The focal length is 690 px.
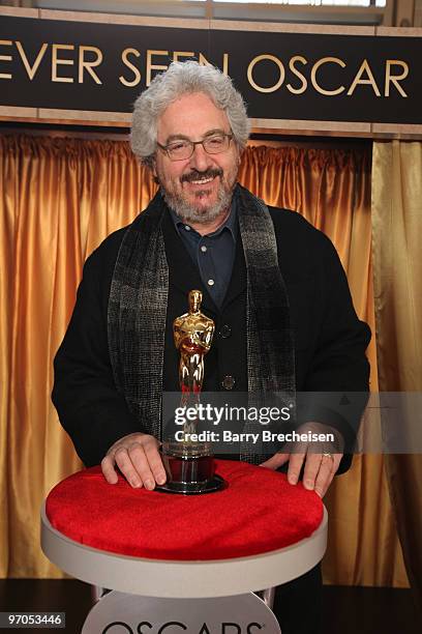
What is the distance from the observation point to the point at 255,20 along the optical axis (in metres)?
1.73

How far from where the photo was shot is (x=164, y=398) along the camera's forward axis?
1357 millimetres

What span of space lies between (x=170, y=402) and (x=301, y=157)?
1210 mm

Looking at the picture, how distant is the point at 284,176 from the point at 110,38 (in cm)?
82

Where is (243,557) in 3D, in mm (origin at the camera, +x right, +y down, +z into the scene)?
(38, 282, 807)

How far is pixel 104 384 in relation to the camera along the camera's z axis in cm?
134

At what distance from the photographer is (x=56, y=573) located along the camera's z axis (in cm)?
234

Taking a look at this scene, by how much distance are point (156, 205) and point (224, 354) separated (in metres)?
0.39

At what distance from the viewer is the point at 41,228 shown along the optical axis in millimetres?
2320

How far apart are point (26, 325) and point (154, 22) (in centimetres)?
111

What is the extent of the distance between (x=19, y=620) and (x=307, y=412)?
0.85 meters

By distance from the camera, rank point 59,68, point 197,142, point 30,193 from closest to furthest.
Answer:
point 197,142, point 59,68, point 30,193

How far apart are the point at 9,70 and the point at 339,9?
84cm

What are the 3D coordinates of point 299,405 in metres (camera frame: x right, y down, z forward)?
(0.18, 0.18, 1.37)

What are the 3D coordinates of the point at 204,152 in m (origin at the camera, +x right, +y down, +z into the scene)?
(-0.01, -0.32, 1.33)

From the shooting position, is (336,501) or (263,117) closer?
(263,117)

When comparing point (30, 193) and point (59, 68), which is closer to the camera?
point (59, 68)

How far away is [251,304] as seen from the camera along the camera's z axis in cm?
136

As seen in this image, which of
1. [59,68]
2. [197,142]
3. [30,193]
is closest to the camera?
[197,142]

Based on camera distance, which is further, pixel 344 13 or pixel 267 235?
pixel 344 13

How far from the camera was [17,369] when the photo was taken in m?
2.33

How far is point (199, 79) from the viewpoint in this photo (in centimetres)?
133

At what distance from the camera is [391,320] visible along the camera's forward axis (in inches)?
84.4
